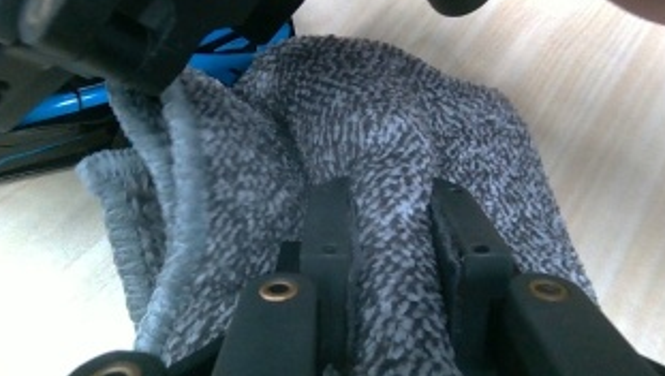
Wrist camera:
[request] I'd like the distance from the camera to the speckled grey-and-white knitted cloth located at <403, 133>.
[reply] It's 8.8 centimetres away.
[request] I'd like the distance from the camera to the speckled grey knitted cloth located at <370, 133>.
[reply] It's 8.8 centimetres away.
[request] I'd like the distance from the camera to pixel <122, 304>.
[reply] It's 12.3 centimetres away.
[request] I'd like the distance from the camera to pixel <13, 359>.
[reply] It's 11.5 centimetres away.
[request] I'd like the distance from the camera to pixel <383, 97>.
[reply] It's 9.0 centimetres away.
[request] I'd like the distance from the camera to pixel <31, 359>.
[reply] It's 11.5 centimetres away.
